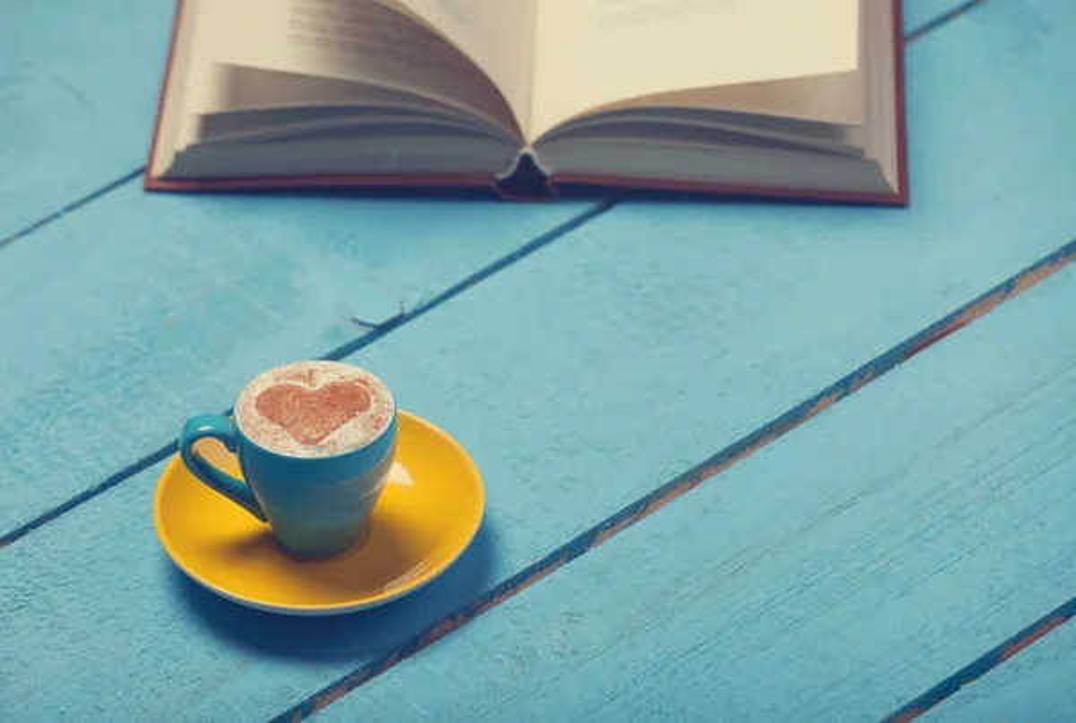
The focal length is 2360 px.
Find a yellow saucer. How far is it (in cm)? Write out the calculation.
Location: (339, 582)
Endpoints: (167, 549), (479, 513)
Size in the image = sqrt((479 - 167)^2 + (549 - 513)^2) = 314 px
True size ≈ 11.5 cm
Depth = focal length * true size / size in the image = 2360 * 11.5 / 314 = 86.4 cm
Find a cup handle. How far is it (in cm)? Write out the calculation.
Location: (210, 470)
Endpoints: (190, 418), (262, 521)
Size in the image = sqrt((262 - 190)^2 + (521 - 418)^2) = 126 px
True size ≈ 4.5 cm
Depth = focal length * true size / size in the image = 2360 * 4.5 / 126 = 84.3 cm
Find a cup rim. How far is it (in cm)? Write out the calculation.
Location: (318, 456)
Endpoints: (232, 422), (399, 413)
Size in the image = sqrt((399 - 232)^2 + (422 - 413)^2) = 167 px
True size ≈ 5.8 cm
Depth = focal length * true size / size in the image = 2360 * 5.8 / 167 = 82.0 cm
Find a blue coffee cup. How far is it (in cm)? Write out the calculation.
Location: (296, 485)
Endpoints: (180, 452), (373, 506)
Size in the image = sqrt((373 - 180)^2 + (506 - 452)^2) = 200 px
True size ≈ 7.1 cm
Depth = focal length * true size / size in the image = 2360 * 7.1 / 200 = 83.8 cm
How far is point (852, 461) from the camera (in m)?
0.927
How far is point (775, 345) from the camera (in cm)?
98.2
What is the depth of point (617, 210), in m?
1.054
